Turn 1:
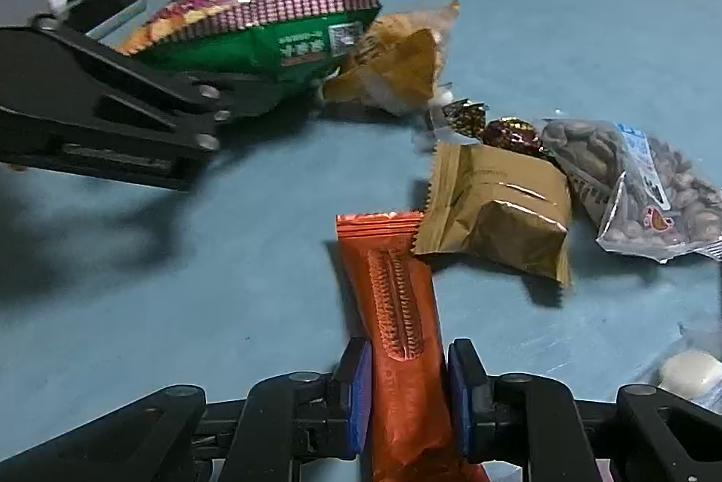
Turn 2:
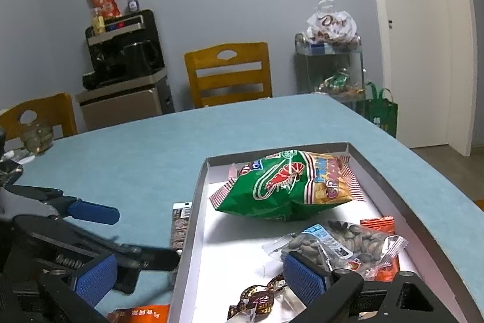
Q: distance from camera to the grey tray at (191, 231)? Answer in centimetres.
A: around 25.4 cm
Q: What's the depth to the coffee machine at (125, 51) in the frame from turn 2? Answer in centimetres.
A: around 135.7 cm
